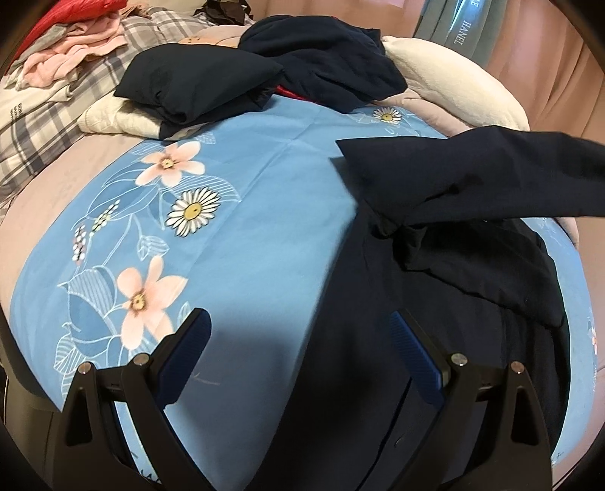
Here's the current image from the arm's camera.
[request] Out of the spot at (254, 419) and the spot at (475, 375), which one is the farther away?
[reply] the spot at (254, 419)
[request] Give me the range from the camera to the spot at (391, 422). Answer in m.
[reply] 0.137 meters
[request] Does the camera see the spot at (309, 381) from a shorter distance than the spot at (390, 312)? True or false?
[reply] true
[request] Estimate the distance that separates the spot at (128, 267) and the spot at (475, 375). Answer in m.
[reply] 0.263 meters
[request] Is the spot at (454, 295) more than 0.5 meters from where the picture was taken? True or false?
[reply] false
